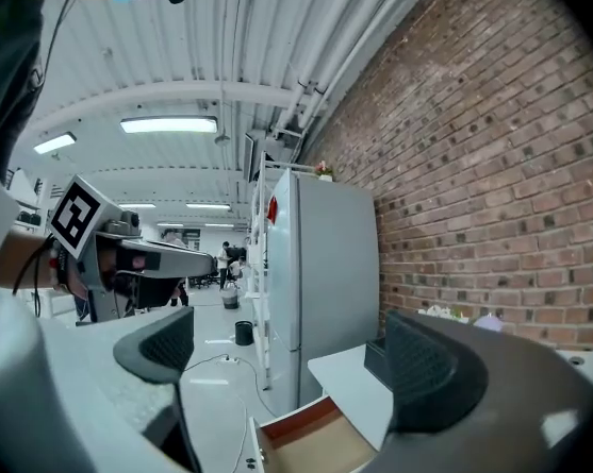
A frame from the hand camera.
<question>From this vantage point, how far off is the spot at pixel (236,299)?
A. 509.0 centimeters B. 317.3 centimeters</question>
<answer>B.</answer>
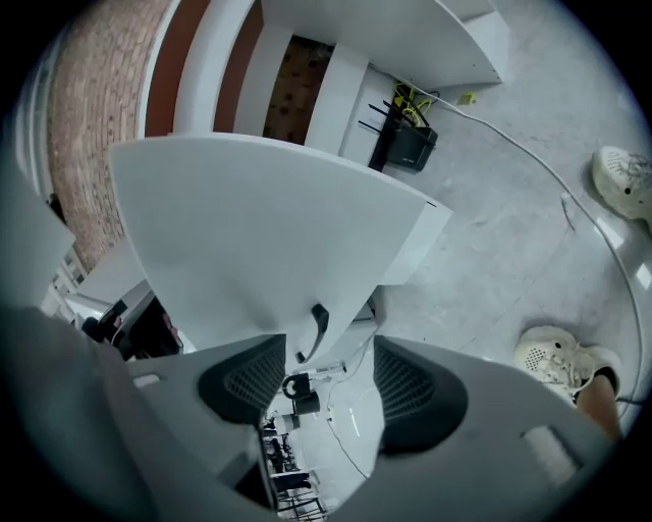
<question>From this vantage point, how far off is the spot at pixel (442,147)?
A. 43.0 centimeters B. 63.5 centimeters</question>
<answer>A.</answer>
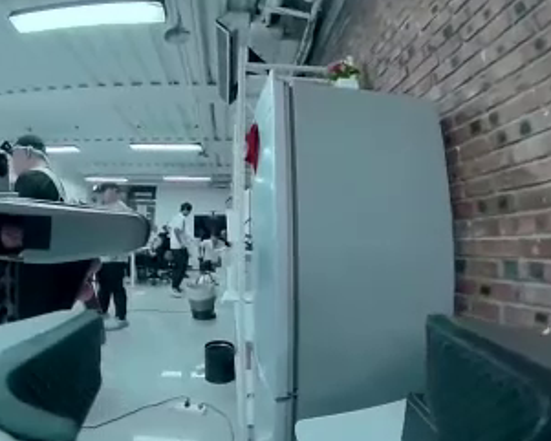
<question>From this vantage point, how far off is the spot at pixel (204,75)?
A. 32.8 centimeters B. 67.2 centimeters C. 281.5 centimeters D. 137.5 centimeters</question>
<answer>C.</answer>
